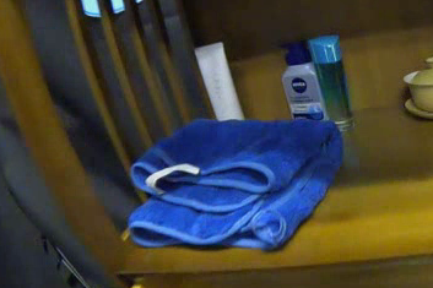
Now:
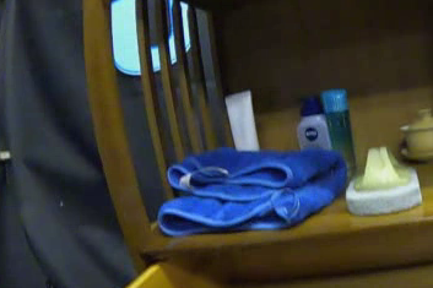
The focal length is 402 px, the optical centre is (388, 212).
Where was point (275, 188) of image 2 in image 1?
[256, 193]
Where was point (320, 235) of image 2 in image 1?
[312, 263]
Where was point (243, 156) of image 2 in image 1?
[219, 131]
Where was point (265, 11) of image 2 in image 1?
out of view
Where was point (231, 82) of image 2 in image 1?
[200, 29]
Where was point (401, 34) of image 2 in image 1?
out of view
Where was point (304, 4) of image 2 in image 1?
out of view
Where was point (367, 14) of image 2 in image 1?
out of view
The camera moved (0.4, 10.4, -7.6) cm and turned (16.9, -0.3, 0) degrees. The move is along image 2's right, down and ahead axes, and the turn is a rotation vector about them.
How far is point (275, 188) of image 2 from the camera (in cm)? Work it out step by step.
Same point in image 1: (256, 193)
Lens distortion: too large to triangulate
Depth ~ 39.0 cm
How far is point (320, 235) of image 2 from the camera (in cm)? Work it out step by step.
Same point in image 1: (312, 263)
Lens distortion: too large to triangulate
Depth ~ 34.4 cm
